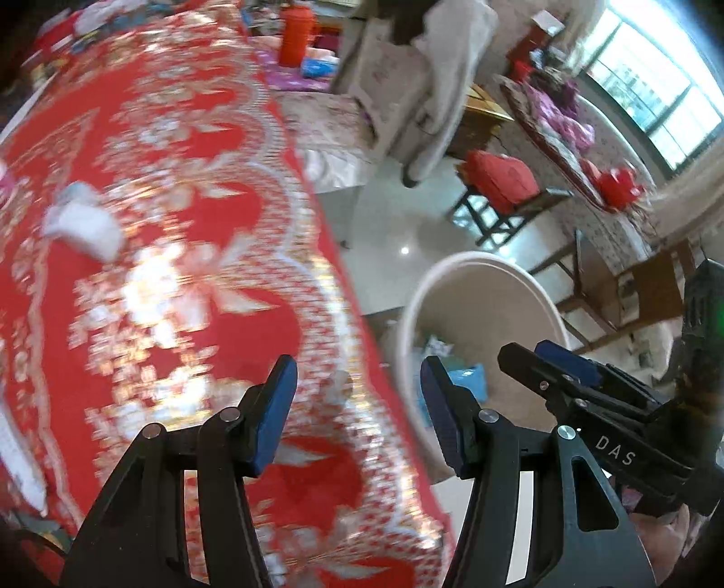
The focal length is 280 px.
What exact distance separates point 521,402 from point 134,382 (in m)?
0.46

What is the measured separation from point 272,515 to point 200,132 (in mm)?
339

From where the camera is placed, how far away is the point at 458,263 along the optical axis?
0.978ft

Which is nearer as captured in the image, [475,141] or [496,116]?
[496,116]

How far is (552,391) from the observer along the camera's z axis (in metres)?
0.11

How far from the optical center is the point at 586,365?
5.78 inches

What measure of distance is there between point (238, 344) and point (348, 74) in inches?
38.85

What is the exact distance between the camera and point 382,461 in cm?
15.5

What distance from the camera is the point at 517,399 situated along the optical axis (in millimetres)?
355

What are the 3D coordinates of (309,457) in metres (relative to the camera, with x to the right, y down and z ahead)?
(-0.029, 0.097, 0.147)

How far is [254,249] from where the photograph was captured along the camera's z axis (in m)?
0.19

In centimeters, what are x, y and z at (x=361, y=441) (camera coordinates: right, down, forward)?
(0.2, 9.1, 15.7)

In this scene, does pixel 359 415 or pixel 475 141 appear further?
pixel 475 141

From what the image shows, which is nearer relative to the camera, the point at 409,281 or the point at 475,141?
the point at 409,281

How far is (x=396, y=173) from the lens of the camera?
135.6 cm

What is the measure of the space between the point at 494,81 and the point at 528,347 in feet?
8.27

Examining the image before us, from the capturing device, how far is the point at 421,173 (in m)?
0.71
